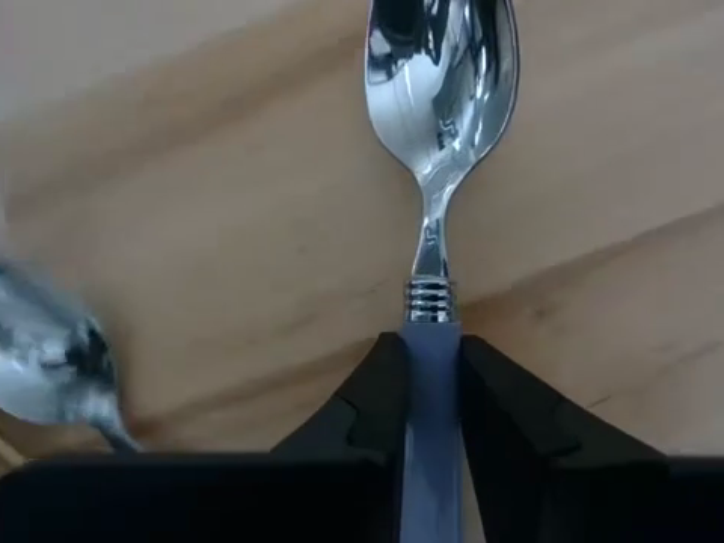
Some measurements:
Q1. how about pixel (564,303), is it farther than 8 cm from the camera
A1. Yes.

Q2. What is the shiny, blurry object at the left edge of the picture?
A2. A metal spoon

Q3. Report the depth value at pixel (100,141).
A3. Somewhere near 14.0 cm.

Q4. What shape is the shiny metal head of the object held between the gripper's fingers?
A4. It is a rounded oval that narrows toward the neck.

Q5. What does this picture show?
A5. A black gripper holds a shiny metal spoon by its grayish-blue handle above a wooden surface, with another spoon partly in view at the left.

Q6. Say the depth of the plain silver spoon near (435,91).
A6. It's roughly 10.8 cm from the lens.

Q7. Depth estimate for pixel (441,186), please.
A7. I'd estimate 10.8 cm.

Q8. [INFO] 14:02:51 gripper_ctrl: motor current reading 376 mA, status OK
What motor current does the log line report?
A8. 376 mA

